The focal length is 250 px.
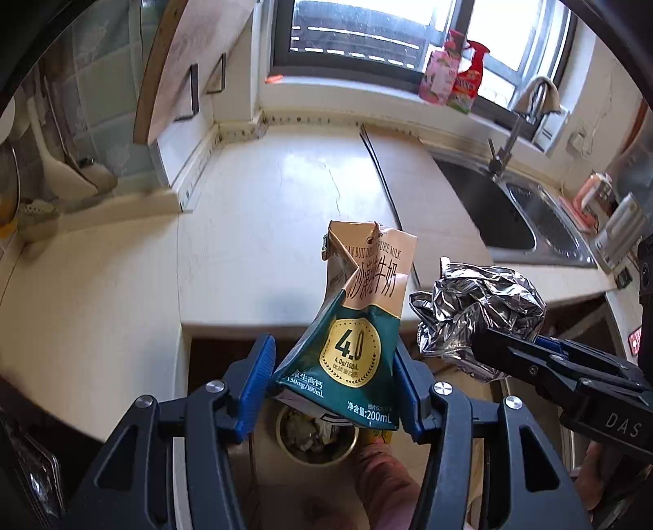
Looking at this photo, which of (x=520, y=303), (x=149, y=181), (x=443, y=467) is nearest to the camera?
(x=443, y=467)

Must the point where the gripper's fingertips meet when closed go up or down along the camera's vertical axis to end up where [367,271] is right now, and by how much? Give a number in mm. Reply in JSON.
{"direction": "up", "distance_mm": 37}

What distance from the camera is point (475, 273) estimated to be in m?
0.121

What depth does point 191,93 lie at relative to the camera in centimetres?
21.6

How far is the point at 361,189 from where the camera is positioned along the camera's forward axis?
41.1 centimetres

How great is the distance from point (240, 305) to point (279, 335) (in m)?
0.054

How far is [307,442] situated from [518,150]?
1.318m

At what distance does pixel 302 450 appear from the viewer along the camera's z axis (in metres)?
0.741

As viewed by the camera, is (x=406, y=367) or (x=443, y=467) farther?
(x=406, y=367)

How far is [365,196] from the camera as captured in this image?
401 mm

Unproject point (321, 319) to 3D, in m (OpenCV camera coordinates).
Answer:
(-0.001, 0.018, 0.103)

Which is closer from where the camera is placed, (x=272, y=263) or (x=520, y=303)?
(x=520, y=303)

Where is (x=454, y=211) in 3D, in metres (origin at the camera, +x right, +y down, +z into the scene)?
(0.236, -0.118, 0.407)

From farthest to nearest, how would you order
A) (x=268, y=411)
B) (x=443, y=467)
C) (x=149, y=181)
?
(x=268, y=411), (x=149, y=181), (x=443, y=467)

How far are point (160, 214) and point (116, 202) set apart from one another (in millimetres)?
88

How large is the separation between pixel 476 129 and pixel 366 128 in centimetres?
39.3

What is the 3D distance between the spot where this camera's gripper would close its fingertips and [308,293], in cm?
15.4

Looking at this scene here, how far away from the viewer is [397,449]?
79.6 cm

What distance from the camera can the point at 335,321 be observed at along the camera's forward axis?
104mm

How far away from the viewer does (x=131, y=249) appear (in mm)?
286

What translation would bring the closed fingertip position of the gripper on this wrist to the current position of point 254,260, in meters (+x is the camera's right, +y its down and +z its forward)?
(-0.087, -0.054, 0.170)

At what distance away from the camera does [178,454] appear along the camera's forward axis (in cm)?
16.7

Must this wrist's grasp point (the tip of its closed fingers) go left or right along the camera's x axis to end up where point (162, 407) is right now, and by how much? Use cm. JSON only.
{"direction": "left", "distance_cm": 5.6}

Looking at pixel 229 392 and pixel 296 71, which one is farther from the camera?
pixel 296 71

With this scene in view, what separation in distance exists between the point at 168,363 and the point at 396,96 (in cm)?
74.3

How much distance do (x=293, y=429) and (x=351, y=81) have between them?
1132mm

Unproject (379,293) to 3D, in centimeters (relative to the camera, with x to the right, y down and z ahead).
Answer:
(2.4, 0.8, 11.0)
